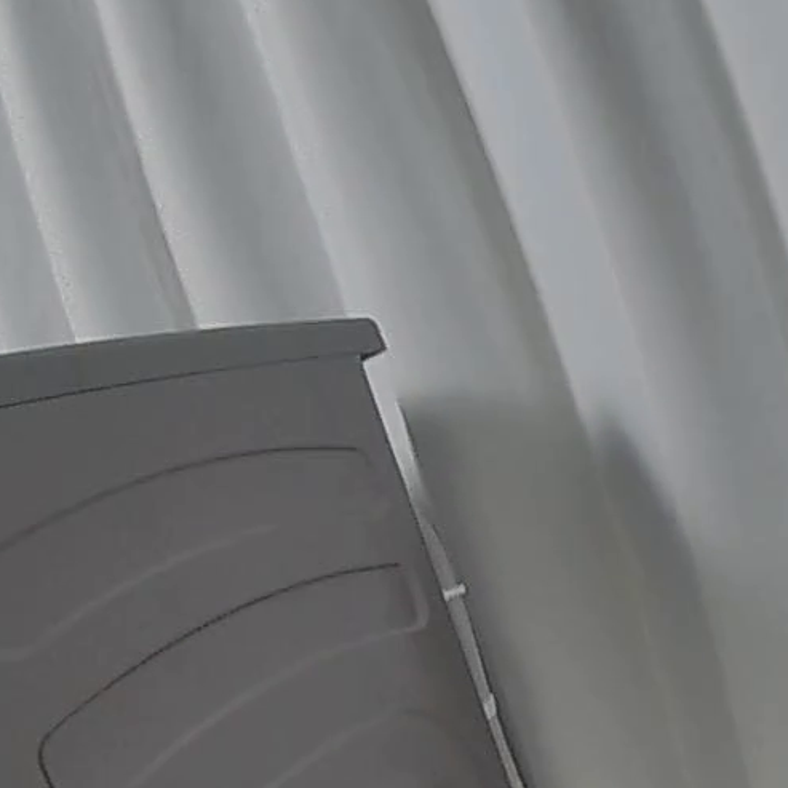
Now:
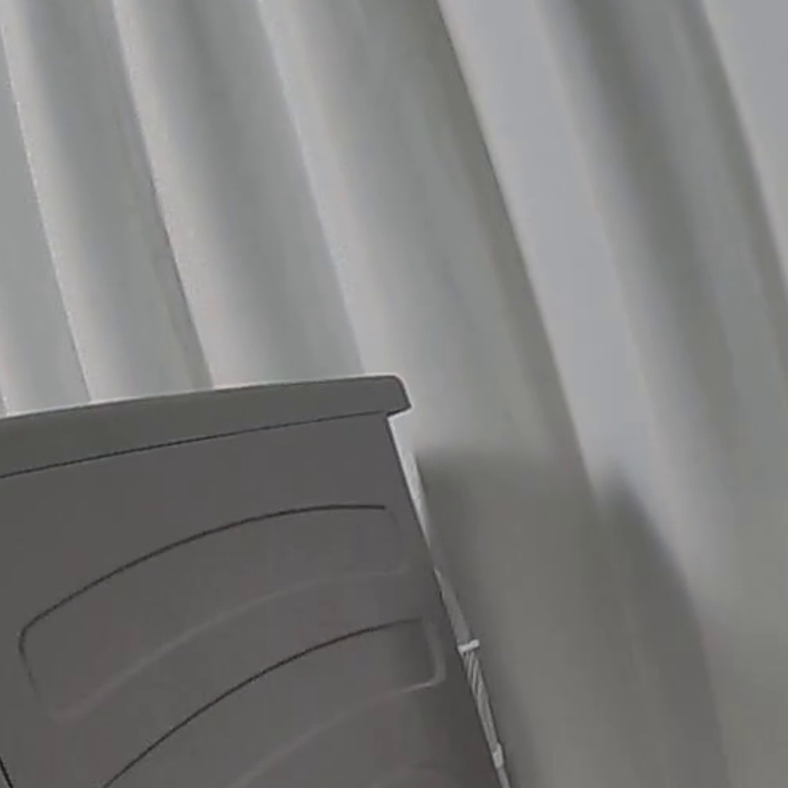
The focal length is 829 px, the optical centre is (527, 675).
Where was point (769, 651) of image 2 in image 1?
[771, 592]
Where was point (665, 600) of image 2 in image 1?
[662, 542]
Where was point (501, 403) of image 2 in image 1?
[488, 350]
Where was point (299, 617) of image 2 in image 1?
[266, 560]
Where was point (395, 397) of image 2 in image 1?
[370, 339]
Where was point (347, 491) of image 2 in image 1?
[320, 432]
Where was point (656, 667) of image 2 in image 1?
[656, 614]
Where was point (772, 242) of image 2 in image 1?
[758, 168]
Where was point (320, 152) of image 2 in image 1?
[296, 107]
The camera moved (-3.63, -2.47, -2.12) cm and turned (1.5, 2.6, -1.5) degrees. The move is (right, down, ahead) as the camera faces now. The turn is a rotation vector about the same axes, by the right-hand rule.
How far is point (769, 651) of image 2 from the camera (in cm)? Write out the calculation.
Same point in image 1: (771, 592)
Lens distortion: small
Corrected for the turn = (771, 592) rotated by (-1.5, -2.6, 1.5) degrees = (732, 621)
Parallax in x = 732 − 769 = -37 px
Pixels from centre = 732 − 527 = 205 px
Depth = (focal length × move right − pixels from centre × move ahead) ÷ parallax = (829 × (-3.63) − 205 × (-2.12)) ÷ (-37) = (-3009.27 − (-434.6)) ÷ (-37) = -2574.67 ÷ (-37) = 69.6 cm
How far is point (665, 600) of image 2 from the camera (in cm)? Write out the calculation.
Same point in image 1: (662, 542)
Lens distortion: small
Corrected for the turn = (662, 542) rotated by (-1.5, -2.6, 1.5) degrees = (626, 568)
Parallax in x = 626 − 665 = -39 px
Pixels from centre = 626 − 527 = 99 px
Depth = (focal length × move right − pixels from centre × move ahead) ÷ parallax = (829 × (-3.63) − 99 × (-2.12)) ÷ (-39) = (-3009.27 − (-209.88)) ÷ (-39) = -2799.39 ÷ (-39) = 71.8 cm
